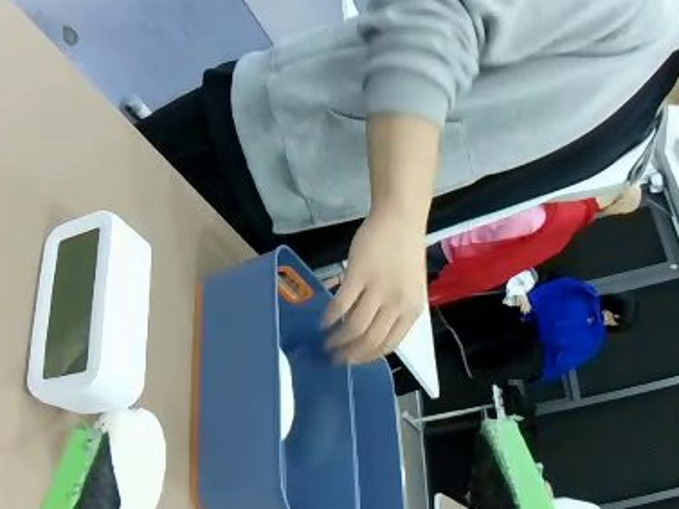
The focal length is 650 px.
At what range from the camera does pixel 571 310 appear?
3.223 m

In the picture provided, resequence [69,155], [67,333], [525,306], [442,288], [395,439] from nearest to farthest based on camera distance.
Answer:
[67,333]
[69,155]
[395,439]
[442,288]
[525,306]

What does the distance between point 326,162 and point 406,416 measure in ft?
14.320

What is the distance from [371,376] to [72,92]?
0.612 m

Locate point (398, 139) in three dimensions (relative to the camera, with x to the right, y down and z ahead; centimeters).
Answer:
(5.9, -11.2, 63.0)

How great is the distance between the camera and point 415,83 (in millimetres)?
630

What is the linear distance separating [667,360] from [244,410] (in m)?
4.764

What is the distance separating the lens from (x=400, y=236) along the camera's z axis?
0.614 meters

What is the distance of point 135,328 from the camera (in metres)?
0.426

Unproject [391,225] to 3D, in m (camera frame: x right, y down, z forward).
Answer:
(0.049, -0.027, 0.616)

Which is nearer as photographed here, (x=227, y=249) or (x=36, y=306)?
(x=36, y=306)

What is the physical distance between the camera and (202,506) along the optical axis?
558 mm

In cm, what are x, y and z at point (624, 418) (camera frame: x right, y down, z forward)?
(215.1, 121.5, 450.2)

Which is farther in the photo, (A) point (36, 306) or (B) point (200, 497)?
(B) point (200, 497)

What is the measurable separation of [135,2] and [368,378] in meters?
1.955

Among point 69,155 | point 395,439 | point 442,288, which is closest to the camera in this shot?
point 69,155

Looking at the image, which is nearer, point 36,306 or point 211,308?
point 36,306

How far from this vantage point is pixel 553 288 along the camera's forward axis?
330.1cm

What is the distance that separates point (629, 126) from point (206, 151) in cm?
55.0

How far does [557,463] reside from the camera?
4.597 metres

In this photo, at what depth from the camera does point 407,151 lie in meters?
0.628

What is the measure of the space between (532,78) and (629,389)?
4.502 meters

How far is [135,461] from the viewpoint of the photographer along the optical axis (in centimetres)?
43.9
